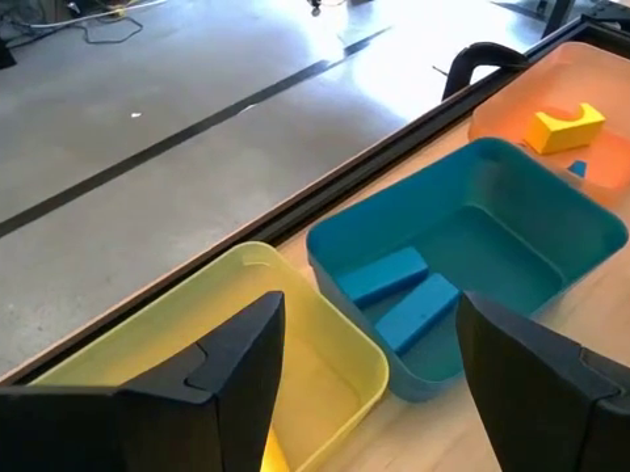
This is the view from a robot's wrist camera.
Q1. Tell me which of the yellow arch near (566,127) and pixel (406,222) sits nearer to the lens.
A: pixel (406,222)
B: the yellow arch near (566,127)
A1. A

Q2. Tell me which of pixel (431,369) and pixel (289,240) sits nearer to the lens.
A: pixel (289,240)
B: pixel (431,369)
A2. B

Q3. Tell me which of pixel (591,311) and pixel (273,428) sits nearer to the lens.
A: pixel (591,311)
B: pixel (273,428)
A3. B

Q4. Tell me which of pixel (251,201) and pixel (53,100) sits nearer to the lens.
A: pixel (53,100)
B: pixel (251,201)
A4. B

